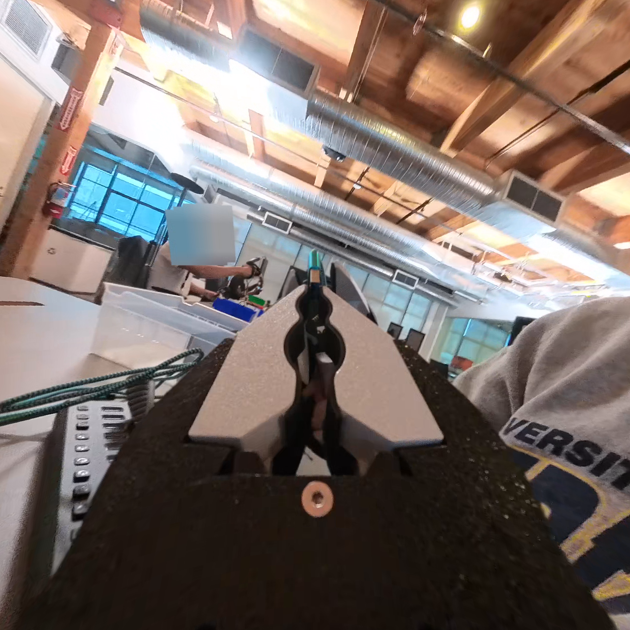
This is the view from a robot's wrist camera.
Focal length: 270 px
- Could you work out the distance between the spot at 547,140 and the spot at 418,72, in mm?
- Best guess: 1495 mm.
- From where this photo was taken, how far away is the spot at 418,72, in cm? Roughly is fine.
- Around 258 cm.
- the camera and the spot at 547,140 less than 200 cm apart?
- no
